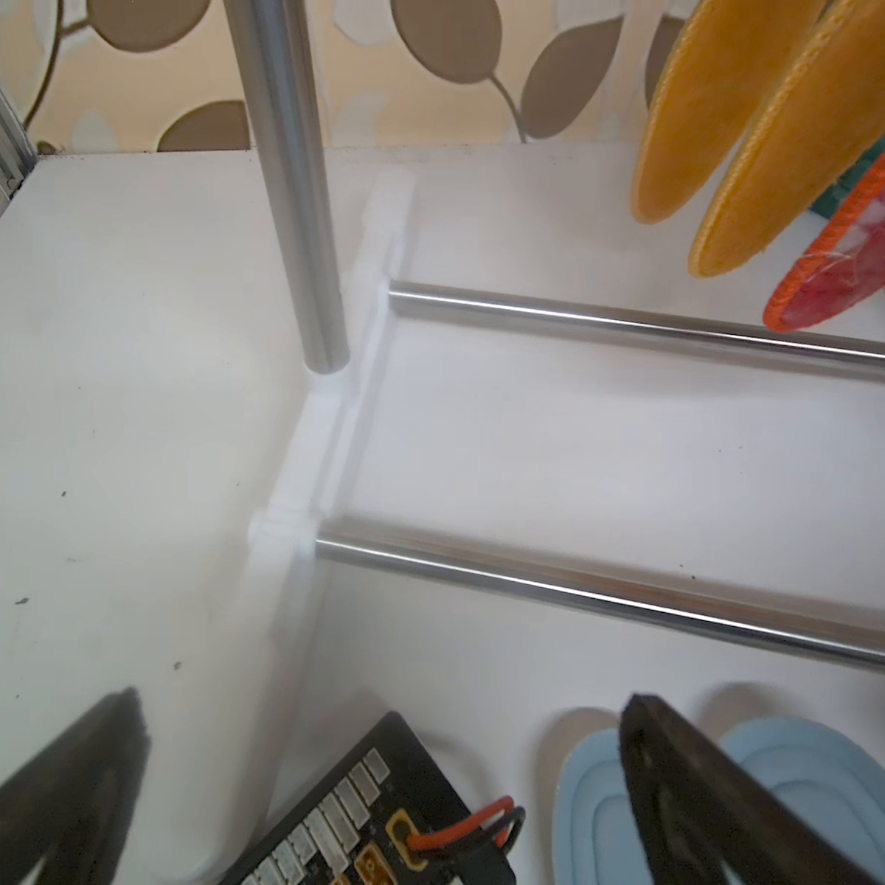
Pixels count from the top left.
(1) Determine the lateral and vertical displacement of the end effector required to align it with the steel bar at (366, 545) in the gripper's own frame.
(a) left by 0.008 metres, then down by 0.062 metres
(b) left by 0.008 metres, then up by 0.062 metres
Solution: (a) left by 0.008 metres, then down by 0.062 metres
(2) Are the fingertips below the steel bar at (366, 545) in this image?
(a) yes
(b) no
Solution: (a) yes
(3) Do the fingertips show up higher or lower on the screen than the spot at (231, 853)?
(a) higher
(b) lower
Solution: (a) higher
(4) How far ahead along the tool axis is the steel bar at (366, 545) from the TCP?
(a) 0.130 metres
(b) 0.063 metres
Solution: (a) 0.130 metres
